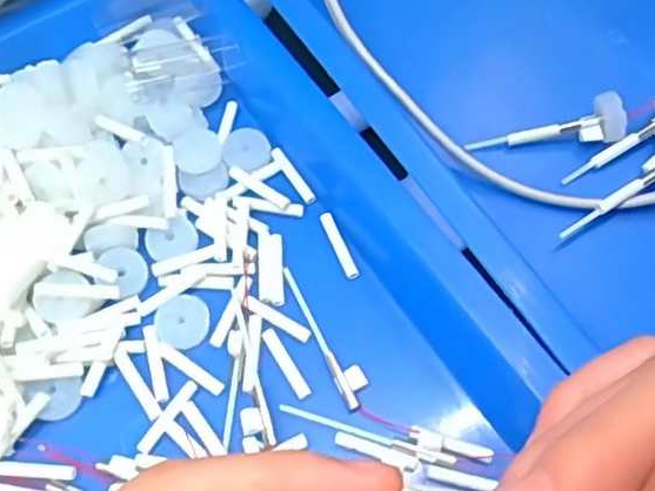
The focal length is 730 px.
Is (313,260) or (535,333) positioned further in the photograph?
(313,260)

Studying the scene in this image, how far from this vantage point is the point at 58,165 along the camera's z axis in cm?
29.1

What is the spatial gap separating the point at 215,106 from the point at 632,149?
0.601ft

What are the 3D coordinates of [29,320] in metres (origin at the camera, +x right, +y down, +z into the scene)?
(-0.113, 0.028, 0.279)

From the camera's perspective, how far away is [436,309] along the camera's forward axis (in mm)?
285

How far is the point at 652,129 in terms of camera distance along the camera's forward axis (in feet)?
0.99

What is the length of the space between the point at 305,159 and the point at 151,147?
66mm

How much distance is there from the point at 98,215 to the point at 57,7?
111mm

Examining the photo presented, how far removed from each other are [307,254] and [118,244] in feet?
0.25

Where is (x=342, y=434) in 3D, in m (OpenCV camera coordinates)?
(0.006, 0.069, 0.265)

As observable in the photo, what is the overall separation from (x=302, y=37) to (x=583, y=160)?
0.13 meters

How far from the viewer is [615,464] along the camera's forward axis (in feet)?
0.36

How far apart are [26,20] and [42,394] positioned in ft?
0.57

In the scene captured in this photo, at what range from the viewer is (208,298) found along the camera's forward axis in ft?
0.95

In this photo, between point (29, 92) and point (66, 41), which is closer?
point (29, 92)

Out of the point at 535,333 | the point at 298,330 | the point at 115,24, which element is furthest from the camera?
the point at 115,24

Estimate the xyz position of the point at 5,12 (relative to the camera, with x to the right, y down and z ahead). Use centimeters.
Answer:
(-14.8, -10.7, 33.7)

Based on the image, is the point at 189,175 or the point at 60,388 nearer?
the point at 60,388

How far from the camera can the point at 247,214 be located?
1.000 ft

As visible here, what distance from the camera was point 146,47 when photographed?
1.072 ft

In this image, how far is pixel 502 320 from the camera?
0.25 meters

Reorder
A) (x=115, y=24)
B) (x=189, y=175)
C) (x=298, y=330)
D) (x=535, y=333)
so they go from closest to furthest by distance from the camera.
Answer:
(x=535, y=333), (x=298, y=330), (x=189, y=175), (x=115, y=24)

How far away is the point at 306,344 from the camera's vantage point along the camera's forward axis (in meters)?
0.28
